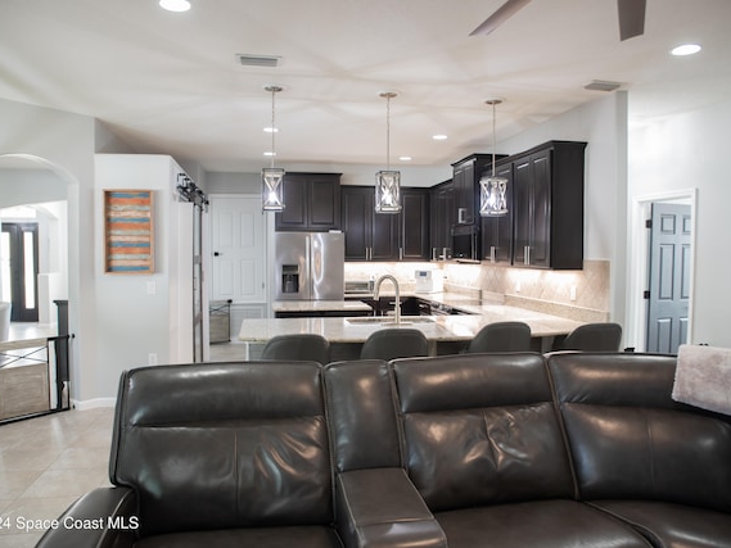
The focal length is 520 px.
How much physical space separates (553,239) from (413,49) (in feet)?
6.79

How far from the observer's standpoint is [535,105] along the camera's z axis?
446 centimetres

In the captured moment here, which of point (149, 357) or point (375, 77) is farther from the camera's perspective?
point (149, 357)

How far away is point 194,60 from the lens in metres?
3.42

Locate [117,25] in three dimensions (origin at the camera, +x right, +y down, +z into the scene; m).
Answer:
(-1.37, -1.38, 2.88)

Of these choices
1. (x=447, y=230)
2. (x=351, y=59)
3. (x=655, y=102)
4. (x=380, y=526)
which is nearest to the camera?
(x=380, y=526)

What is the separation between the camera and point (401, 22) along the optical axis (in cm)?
281

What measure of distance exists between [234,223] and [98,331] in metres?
3.35

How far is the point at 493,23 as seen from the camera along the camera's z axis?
77.2 inches

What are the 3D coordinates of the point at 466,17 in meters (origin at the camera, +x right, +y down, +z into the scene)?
(0.54, -1.36, 2.73)

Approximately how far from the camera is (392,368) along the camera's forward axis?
2.09m

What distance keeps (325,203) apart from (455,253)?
199 cm

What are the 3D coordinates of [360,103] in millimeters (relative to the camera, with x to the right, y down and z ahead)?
(-42, -1452, 4392)

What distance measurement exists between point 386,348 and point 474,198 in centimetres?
290

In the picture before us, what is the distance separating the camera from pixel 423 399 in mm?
2025

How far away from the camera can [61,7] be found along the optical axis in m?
2.67

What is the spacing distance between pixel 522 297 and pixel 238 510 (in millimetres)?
4371

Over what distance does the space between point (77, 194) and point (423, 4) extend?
12.3 ft

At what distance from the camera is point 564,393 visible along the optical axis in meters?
2.20

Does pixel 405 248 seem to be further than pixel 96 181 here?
Yes

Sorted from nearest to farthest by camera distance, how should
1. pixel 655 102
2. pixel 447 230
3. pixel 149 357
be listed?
pixel 655 102
pixel 149 357
pixel 447 230

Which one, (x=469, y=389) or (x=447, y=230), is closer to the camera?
(x=469, y=389)

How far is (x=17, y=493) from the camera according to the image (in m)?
3.19
